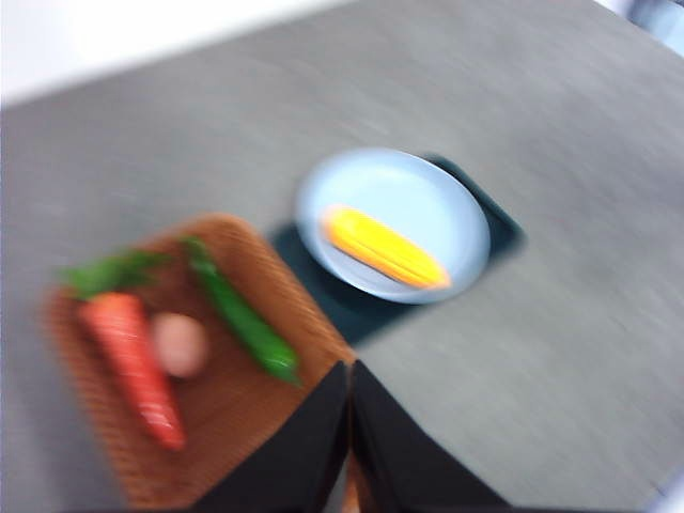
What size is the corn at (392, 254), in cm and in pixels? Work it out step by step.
Real span ≈ 16.1 cm
Edges: (324, 215), (447, 285)
Span in pixels = sqrt((447 - 324)^2 + (285 - 215)^2) = 142 px
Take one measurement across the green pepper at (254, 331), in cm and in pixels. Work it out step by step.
Real span ≈ 16.6 cm
Edges: (188, 252), (298, 383)
Span in pixels = sqrt((298 - 188)^2 + (383 - 252)^2) = 171 px
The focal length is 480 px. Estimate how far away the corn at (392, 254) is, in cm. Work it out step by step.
Distance from the camera = focal length * real span / span in pixels = 480 * 16.1 / 142 = 54.4 cm
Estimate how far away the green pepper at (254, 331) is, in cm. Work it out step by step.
Distance from the camera = focal length * real span / span in pixels = 480 * 16.6 / 171 = 46.6 cm
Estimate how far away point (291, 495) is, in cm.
6.9
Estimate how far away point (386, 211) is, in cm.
59.3
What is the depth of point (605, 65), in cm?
81.1
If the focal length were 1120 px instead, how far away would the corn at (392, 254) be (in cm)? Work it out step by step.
Distance from the camera = focal length * real span / span in pixels = 1120 * 16.1 / 142 = 127.0 cm
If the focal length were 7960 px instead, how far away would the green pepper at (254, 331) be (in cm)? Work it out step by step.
Distance from the camera = focal length * real span / span in pixels = 7960 * 16.6 / 171 = 772.7 cm
